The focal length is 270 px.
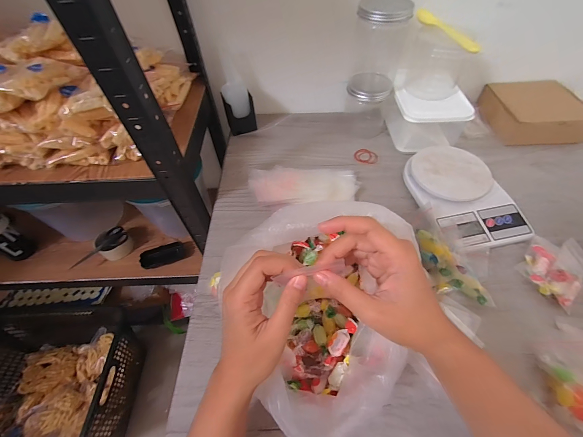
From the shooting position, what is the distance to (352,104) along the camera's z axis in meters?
0.575

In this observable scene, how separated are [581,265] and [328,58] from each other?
0.566 m

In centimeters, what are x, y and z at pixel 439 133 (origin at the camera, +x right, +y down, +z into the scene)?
(31.9, -18.4, 59.0)

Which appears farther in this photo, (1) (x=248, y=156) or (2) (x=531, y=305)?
(1) (x=248, y=156)

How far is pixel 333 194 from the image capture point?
47.1 centimetres

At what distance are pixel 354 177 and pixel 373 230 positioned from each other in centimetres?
33.5

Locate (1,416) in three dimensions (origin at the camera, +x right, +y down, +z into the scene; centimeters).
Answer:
(-101.1, 69.2, 95.6)

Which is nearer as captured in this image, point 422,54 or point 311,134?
point 422,54

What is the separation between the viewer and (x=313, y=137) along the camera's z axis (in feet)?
2.086

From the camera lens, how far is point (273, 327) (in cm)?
21.1

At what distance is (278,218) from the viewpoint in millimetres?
300

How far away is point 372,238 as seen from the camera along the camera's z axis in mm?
203

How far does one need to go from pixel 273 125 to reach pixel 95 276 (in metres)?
0.616

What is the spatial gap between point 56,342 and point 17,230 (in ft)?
1.964

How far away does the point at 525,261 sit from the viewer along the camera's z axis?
16.19 inches

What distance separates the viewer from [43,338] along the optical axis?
106.5 cm

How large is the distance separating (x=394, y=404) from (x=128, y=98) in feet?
1.555

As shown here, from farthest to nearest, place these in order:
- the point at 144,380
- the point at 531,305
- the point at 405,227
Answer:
the point at 144,380
the point at 531,305
the point at 405,227

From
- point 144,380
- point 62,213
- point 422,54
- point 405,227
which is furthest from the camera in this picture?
point 144,380

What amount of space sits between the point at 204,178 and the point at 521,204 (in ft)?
2.380

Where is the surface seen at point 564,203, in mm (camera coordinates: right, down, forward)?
(486, -26, 487)

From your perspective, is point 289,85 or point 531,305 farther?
point 289,85

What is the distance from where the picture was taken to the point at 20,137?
41.9cm
